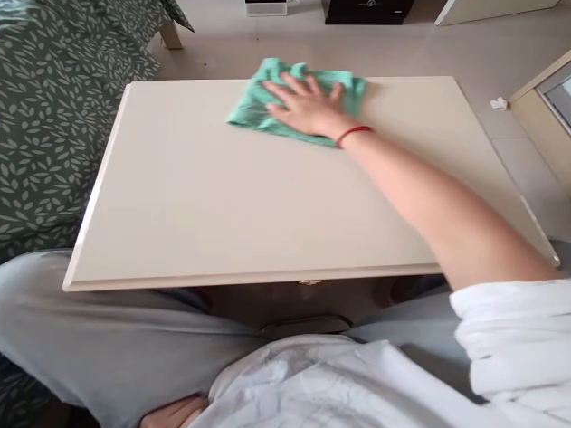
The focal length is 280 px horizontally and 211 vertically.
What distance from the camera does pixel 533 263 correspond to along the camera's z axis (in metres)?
0.225

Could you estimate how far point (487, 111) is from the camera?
1224 mm

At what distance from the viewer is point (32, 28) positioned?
448 mm

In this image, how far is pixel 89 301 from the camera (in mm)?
347

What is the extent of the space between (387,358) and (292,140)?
0.369 meters

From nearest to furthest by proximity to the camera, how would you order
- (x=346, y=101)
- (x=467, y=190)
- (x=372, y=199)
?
1. (x=467, y=190)
2. (x=372, y=199)
3. (x=346, y=101)

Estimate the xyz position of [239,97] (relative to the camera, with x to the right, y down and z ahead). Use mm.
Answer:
(-69, -229, 390)

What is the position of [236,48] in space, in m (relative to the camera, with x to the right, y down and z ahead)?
(-0.229, -1.005, 1.153)

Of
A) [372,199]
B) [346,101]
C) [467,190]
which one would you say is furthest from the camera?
[346,101]

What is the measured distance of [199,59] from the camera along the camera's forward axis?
43.48 inches

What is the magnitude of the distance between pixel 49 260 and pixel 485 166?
1.874 ft

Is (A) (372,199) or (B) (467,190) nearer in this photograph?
(B) (467,190)

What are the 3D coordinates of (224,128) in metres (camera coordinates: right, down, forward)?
(-0.085, -0.160, 0.374)

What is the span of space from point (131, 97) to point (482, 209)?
0.491 metres

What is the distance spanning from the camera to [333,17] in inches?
46.15

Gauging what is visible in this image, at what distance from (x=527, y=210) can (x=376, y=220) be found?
0.191 metres

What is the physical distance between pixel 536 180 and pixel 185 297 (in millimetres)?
1416

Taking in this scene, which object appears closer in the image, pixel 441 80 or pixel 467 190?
pixel 467 190

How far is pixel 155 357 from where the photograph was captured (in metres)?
0.364

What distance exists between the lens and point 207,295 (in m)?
0.749

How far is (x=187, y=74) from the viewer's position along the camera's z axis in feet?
3.830

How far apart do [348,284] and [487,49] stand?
6.247 ft

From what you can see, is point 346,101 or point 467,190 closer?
point 467,190
